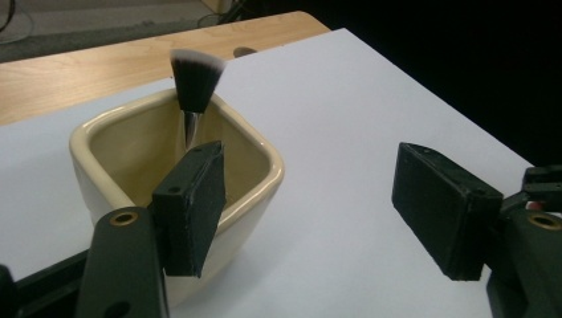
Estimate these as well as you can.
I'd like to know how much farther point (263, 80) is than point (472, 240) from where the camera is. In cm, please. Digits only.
31.1
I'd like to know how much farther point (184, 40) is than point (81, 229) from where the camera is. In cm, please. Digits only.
21.4
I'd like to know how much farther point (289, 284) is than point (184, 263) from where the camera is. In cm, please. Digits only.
15.5
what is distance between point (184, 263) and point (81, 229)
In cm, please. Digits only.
17.6
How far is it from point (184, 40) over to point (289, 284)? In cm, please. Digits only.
36.2
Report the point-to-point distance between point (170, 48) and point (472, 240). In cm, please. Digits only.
41.7
